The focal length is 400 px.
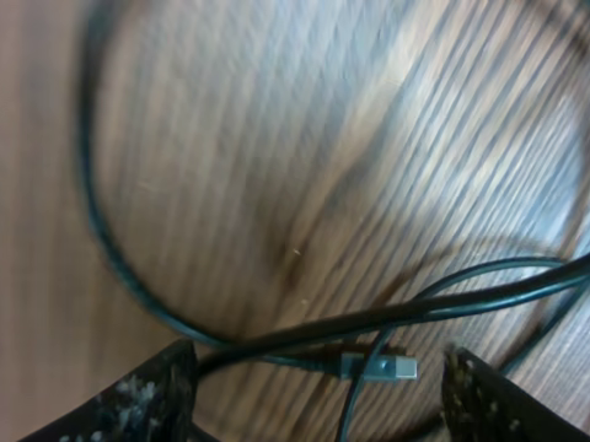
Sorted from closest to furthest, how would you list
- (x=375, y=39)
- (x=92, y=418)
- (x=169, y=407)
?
(x=92, y=418)
(x=169, y=407)
(x=375, y=39)

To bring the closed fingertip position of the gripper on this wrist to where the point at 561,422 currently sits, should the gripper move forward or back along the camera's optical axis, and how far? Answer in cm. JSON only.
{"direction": "back", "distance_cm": 3.8}

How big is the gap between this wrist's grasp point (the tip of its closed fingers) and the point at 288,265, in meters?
0.057

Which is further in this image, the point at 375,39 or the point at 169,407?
the point at 375,39

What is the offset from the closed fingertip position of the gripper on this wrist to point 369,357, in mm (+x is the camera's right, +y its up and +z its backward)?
(22, -19, -56)

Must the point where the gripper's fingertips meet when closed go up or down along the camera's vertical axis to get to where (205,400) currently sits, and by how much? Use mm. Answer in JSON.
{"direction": "down", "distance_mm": 39}

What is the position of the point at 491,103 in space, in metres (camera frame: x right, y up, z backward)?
(0.066, 0.040, -0.129)

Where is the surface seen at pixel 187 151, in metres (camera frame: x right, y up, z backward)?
(-0.038, 0.024, -0.144)

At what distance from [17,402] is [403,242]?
0.563 feet

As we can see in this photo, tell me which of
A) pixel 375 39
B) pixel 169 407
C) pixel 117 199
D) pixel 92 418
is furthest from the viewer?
pixel 117 199

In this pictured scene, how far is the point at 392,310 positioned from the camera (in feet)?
0.479

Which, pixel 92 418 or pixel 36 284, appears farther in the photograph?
pixel 36 284

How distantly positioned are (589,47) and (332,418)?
163 millimetres

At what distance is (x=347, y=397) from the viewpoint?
0.157 metres

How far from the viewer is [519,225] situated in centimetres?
13.6

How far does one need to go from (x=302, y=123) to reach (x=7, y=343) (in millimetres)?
147

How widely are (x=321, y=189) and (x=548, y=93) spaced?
3.26 inches

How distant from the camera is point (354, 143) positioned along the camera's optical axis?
137mm

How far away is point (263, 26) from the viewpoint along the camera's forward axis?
0.133 m

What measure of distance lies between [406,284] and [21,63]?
0.156 metres

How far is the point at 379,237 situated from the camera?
143mm

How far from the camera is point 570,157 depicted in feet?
0.425

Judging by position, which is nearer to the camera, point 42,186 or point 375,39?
point 375,39

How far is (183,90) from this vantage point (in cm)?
14.0

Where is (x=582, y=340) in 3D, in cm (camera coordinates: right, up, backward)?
(10.9, -4.6, -14.2)

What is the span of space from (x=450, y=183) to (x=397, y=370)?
73mm

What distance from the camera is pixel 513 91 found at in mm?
127
